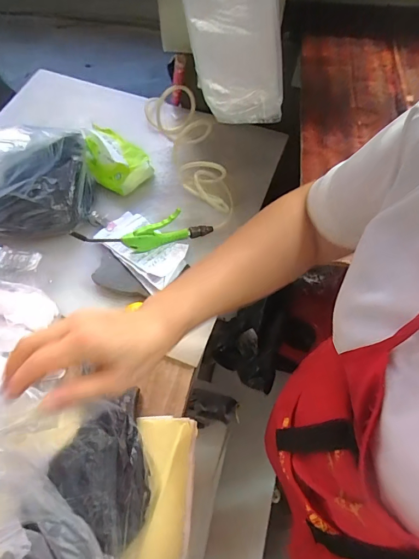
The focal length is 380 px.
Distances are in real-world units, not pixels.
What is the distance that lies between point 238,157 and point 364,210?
1.766 ft

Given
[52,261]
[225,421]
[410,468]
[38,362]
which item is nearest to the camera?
[410,468]

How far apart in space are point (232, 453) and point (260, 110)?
0.856m

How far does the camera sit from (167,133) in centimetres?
88.6

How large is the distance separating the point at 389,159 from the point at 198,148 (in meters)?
0.570

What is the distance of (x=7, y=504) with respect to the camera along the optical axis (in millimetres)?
332

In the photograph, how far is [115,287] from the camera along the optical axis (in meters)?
0.703

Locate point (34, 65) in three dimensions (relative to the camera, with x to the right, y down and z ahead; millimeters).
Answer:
(-932, -1139, 2024)

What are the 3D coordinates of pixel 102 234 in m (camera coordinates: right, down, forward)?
(-0.214, -0.090, 0.763)

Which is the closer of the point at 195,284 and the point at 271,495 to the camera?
the point at 195,284

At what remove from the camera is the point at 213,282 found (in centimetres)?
36.2

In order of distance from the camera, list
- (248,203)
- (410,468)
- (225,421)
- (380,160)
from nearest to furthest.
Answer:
(410,468) → (380,160) → (248,203) → (225,421)

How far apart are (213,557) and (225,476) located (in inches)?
7.31

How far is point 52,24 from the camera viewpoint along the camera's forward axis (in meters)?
2.031

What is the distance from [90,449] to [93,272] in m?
0.350

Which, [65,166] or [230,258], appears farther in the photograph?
[65,166]

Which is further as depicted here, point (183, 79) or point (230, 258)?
point (183, 79)

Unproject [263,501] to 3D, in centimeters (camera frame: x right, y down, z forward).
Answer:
(14.8, 61.2, 104.8)

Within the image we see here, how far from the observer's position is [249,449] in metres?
1.050

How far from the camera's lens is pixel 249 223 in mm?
399

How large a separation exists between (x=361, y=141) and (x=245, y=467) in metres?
0.867

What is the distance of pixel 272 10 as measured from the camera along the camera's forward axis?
48.8 cm

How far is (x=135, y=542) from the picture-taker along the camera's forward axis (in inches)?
20.87
